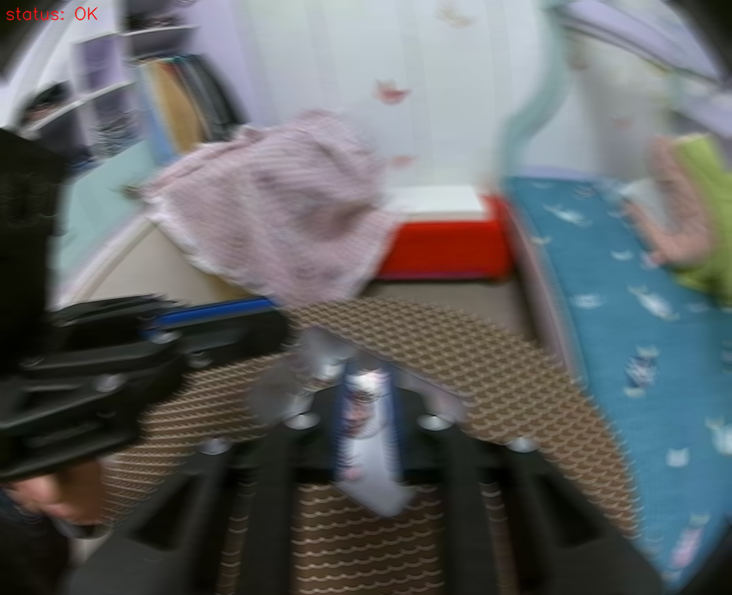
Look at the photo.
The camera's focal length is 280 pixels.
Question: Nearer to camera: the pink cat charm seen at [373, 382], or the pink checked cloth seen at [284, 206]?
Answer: pink cat charm

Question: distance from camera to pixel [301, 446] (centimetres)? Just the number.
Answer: 7.2

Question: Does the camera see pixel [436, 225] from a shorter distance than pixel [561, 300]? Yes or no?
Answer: No.

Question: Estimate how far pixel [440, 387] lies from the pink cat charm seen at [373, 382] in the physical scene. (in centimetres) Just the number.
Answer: 8.7

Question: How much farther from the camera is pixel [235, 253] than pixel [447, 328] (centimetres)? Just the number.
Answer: 53.2

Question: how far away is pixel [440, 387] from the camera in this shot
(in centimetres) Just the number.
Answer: 17.5

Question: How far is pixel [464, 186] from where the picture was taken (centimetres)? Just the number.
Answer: 126.0

